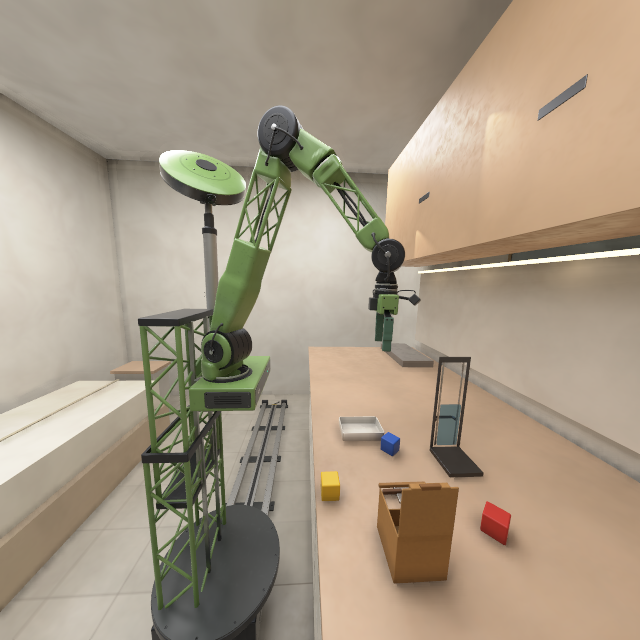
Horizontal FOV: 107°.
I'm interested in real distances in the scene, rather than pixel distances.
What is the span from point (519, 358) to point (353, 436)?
87.6 cm

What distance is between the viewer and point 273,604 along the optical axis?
1.051 meters

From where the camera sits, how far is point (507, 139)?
2.594 ft

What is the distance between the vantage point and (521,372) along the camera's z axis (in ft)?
3.547

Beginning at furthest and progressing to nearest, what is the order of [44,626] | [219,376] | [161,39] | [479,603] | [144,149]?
[144,149] > [161,39] > [44,626] > [219,376] > [479,603]

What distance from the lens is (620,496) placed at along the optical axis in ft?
2.194

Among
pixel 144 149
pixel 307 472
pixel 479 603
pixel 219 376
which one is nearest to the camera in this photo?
pixel 479 603

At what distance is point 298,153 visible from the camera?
0.643m

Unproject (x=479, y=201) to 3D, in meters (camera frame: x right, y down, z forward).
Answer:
(0.625, -0.464, 0.915)

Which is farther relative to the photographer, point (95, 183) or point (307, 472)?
point (95, 183)

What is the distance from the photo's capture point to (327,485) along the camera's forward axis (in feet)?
2.049

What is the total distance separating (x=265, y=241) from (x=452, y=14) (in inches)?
83.61

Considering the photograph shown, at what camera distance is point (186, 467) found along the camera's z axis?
2.491ft

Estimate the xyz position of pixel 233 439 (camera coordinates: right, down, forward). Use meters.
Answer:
(-0.795, 1.098, 2.145)

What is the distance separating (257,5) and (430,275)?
1.799 meters

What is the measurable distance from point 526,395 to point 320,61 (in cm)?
207.7

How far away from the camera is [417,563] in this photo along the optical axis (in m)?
0.456

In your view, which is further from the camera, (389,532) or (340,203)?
(340,203)

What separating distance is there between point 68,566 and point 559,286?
2.613m

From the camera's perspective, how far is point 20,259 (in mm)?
1758

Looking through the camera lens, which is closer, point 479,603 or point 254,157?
point 479,603

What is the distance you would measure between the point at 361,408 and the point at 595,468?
31.22 inches

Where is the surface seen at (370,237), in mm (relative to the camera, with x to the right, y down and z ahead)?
(134, -219, 620)
